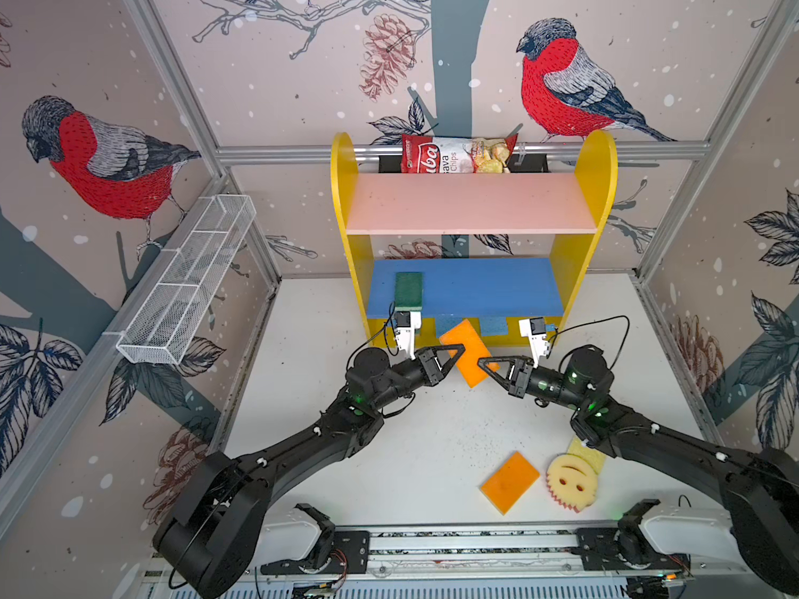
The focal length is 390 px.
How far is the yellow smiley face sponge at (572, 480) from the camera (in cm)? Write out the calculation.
Endpoints: (554, 497), (590, 462)
True size ≈ 10.7 cm
Apparent size = √((590 − 554)² + (497 − 462)²) = 50 px
Depth = focal length × true size ÷ apparent size = 390 × 10.7 ÷ 50 = 83.5 cm
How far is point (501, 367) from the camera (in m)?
0.729
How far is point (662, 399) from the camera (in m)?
0.958
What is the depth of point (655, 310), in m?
1.200
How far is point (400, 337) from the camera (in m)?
0.715
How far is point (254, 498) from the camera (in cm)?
42.0
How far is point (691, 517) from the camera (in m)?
0.563
